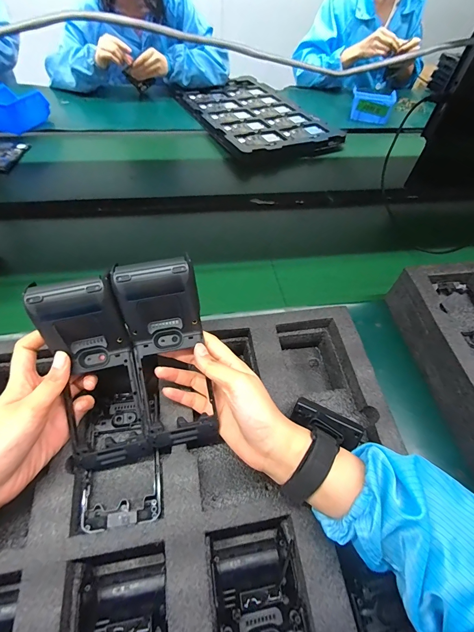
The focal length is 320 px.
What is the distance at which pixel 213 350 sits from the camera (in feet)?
1.110

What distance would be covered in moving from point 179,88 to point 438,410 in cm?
111.1

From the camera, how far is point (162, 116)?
3.367ft

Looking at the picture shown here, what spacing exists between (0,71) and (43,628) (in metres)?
1.543

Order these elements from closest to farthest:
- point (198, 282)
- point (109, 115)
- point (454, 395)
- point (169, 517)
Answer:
point (169, 517) → point (454, 395) → point (198, 282) → point (109, 115)

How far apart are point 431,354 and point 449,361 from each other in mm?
33

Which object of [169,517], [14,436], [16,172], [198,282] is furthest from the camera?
[16,172]

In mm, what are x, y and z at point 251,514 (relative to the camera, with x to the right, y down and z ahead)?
(14, 186, 303)

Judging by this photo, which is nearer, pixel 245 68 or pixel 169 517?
pixel 169 517

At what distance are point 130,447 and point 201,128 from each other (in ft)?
2.916

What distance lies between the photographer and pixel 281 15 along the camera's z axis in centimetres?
182.2

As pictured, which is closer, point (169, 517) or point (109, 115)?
point (169, 517)

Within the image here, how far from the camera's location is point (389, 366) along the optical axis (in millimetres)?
497

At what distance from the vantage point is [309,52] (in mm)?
1124

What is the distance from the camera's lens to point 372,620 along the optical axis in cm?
28.3

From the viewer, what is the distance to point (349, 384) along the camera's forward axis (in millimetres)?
408

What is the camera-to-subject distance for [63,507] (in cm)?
29.3

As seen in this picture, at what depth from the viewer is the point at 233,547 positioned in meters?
0.341

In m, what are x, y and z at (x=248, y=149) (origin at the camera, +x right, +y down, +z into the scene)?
(0.030, -0.411, 0.799)

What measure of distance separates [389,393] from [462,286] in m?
0.209

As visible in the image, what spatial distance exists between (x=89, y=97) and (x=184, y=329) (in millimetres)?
1045

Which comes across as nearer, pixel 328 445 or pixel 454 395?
pixel 328 445

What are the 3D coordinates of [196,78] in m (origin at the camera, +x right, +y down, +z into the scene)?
(-0.129, -0.751, 1.024)
